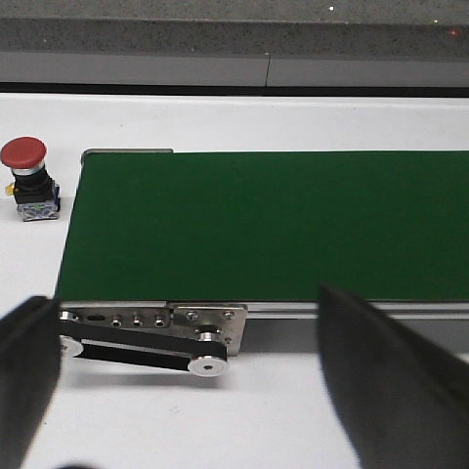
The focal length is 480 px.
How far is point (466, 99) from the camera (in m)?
0.590
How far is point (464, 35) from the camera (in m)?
0.529
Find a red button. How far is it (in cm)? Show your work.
Position in the image: (21, 153)
Edge pixels: (0, 152), (45, 152)
Size in the image = 45 - 0 = 45 px
Real size: about 3.7 cm
Depth = focal length * real size / size in the image = 480 * 3.7 / 45 = 39.5 cm
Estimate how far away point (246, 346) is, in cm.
37.4
